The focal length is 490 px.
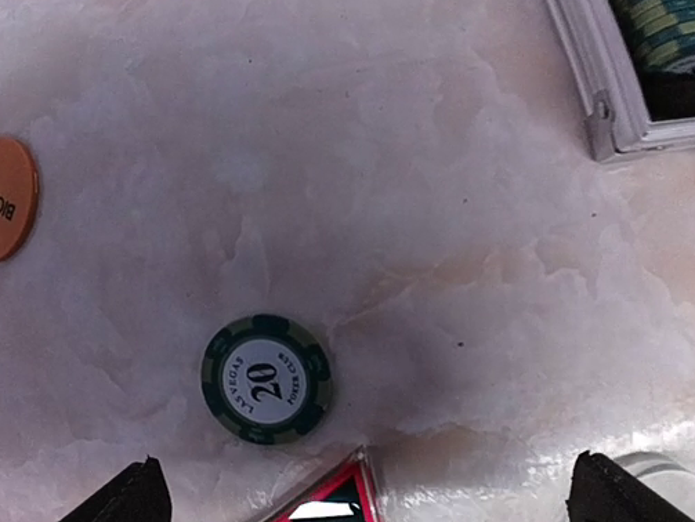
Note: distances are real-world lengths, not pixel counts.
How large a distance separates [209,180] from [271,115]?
1.10 inches

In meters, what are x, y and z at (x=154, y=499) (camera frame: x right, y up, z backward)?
(-0.042, -0.051, -0.091)

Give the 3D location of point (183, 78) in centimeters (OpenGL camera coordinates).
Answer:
(-5.5, 6.0, -14.9)

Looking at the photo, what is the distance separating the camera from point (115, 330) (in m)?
0.148

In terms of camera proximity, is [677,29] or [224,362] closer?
[677,29]

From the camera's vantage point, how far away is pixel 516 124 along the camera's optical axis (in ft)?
0.453

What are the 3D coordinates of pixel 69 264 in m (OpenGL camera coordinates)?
(-0.096, -0.002, -0.151)

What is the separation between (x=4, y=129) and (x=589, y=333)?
8.77 inches

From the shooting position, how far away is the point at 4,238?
150mm

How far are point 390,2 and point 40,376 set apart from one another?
0.178 meters

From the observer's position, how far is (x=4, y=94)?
0.157 metres

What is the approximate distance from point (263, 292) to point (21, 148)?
0.109 m

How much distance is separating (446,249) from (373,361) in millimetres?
39

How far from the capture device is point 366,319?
0.141 m

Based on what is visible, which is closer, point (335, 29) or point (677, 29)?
point (677, 29)

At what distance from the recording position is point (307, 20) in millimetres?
145

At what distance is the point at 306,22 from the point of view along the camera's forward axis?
14.5 cm

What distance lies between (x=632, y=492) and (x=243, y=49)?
0.522ft

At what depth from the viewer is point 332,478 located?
0.452 ft

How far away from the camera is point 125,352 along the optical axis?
14.8 centimetres
